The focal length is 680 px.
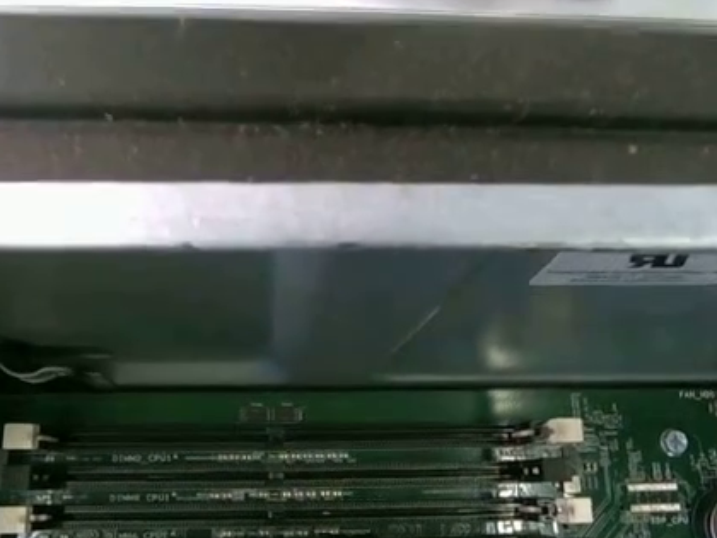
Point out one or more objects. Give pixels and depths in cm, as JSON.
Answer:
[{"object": "grey case wall", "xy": [279, 313], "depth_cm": 12.8}]

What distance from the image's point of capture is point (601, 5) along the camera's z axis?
10.66 inches

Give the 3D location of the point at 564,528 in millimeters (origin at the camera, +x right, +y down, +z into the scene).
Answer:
(54, 68, 178)

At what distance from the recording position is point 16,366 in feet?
0.523

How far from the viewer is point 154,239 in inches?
1.92

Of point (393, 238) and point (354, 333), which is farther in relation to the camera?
point (354, 333)

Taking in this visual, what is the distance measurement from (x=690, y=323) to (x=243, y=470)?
11.7 centimetres

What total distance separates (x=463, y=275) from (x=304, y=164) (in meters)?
0.053

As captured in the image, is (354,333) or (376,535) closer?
(354,333)

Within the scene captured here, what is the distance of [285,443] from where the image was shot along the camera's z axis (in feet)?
0.615

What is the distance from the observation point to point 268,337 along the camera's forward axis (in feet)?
0.489

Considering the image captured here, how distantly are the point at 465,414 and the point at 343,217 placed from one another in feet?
0.513

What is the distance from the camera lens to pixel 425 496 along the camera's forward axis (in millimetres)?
188

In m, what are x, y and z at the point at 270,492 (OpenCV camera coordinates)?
(-0.024, 0.062, 0.183)

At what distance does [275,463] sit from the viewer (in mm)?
185

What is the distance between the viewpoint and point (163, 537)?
0.176m

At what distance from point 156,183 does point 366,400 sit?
0.501 ft

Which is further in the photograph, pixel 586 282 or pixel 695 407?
pixel 695 407
